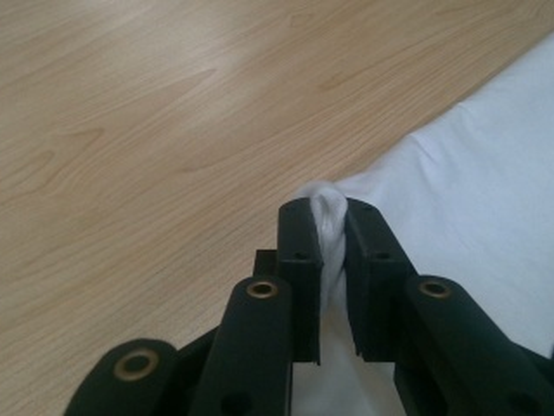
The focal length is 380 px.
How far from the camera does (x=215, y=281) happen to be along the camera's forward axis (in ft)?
0.496

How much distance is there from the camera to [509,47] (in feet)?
0.777

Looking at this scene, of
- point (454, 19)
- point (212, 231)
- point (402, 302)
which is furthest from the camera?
point (454, 19)

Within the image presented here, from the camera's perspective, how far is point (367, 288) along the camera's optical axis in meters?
0.076

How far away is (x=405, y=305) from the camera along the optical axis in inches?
2.72

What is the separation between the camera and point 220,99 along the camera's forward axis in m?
0.207

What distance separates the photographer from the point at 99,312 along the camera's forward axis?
14.4 cm

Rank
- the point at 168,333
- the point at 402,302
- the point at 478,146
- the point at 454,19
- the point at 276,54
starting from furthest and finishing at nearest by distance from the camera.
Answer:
the point at 454,19 > the point at 276,54 > the point at 478,146 > the point at 168,333 > the point at 402,302

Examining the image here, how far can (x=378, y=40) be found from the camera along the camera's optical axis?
238mm

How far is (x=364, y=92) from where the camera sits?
0.212 m

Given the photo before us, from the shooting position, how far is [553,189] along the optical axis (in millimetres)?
173

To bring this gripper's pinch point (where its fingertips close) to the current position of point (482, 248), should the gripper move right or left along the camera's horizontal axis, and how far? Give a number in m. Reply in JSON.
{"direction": "right", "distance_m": 0.075}

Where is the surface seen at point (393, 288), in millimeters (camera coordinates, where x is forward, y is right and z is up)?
(76, 24, -16)

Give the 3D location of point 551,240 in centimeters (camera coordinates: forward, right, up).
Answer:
(16.0, 12.0, -1.4)

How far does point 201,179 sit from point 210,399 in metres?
0.136

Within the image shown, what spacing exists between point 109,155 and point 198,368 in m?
0.147

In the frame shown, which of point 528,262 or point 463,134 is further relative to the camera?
point 463,134

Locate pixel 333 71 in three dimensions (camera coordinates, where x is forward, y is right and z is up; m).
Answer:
(0.221, 0.033, 0.080)

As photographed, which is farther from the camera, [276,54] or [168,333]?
[276,54]

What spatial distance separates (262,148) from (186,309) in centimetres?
8.6

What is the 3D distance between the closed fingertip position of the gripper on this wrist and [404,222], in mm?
64

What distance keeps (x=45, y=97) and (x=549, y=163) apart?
0.263 metres

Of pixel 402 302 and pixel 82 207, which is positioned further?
pixel 82 207

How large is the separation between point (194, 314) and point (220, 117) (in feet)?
0.344

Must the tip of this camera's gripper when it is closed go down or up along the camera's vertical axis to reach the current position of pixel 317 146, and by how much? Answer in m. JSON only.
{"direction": "up", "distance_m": 0.039}

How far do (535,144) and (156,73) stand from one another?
208 mm

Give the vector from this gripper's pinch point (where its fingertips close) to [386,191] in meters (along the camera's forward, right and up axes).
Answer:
(0.055, 0.037, 0.015)
